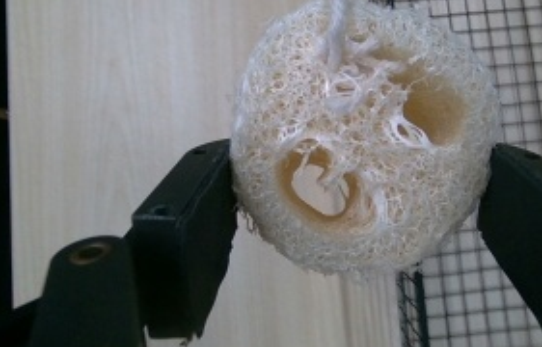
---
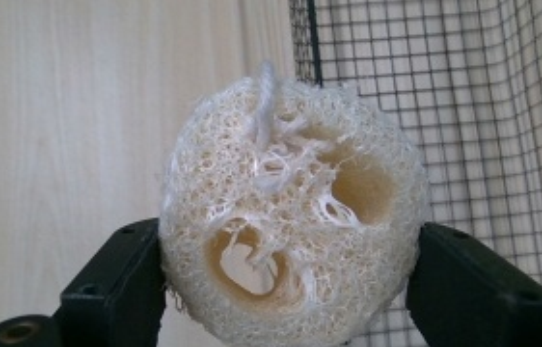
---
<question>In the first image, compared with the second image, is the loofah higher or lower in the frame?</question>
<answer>higher</answer>
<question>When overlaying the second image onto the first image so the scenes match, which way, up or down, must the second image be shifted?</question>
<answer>up</answer>
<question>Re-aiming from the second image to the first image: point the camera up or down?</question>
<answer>down</answer>
